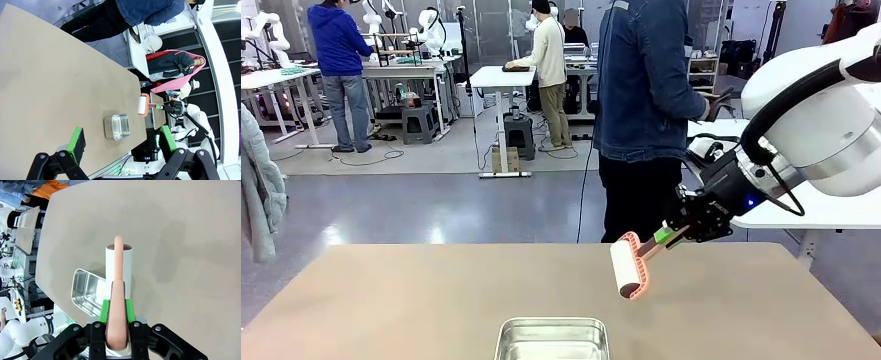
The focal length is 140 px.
Let me know the depth of the lint roller @ (143, 105). Give it in millimeters. approx. 751 millimetres
What's the depth to point (51, 125), in millimeters? approx. 383 millimetres
How much more remote from the camera is point (66, 11) than the pan @ (116, 127), in millimeters? approx. 983 millimetres
Does the table @ (49, 74) or point (126, 173) sit farther from the camera? point (126, 173)
Estimate depth: point (171, 87). Give it in millimeters. approx. 2022 millimetres
